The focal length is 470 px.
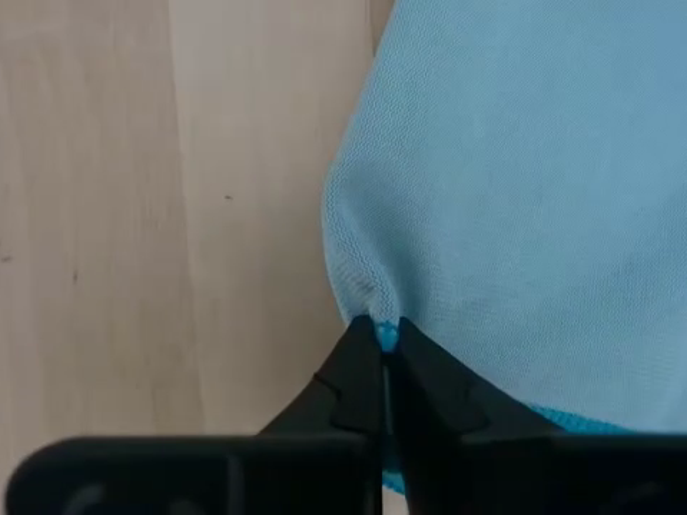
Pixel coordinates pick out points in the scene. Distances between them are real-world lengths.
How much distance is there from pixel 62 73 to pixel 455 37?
0.300 feet

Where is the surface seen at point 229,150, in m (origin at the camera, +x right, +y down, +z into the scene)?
(-0.026, -0.025, 0.107)

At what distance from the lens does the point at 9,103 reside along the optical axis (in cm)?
9.9

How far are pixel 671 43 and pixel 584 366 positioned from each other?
8.8 centimetres

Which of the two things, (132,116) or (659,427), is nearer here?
(132,116)

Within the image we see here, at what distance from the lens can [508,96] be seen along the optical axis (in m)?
0.117

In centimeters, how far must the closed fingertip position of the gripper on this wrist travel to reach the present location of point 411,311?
1.1

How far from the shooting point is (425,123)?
0.374ft

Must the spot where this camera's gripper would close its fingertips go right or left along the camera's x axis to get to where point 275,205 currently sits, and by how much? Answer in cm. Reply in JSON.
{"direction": "left", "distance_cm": 2.5}

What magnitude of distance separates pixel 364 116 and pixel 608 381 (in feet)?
0.313

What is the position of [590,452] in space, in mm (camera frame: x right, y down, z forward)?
(19, 15, 35)

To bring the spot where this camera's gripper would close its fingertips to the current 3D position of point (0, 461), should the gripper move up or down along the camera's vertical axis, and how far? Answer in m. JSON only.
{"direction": "down", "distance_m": 0.025}

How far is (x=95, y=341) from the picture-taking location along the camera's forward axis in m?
0.103

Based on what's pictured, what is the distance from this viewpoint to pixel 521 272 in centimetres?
11.9

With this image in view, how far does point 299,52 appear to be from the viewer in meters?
0.109

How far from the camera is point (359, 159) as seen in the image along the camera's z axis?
11.2cm

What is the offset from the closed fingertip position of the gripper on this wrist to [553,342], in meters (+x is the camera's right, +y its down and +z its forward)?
(0.046, 0.002, 0.012)

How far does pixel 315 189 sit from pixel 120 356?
0.059 m

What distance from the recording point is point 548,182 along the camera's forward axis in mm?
119

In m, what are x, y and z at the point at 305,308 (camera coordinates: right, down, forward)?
(-0.009, 0.012, 0.111)

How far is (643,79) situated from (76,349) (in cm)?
15.5

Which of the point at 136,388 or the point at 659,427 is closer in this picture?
the point at 136,388

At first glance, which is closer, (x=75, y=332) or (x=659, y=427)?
(x=75, y=332)

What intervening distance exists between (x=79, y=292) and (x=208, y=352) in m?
0.031

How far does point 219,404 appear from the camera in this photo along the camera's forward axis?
0.108 metres
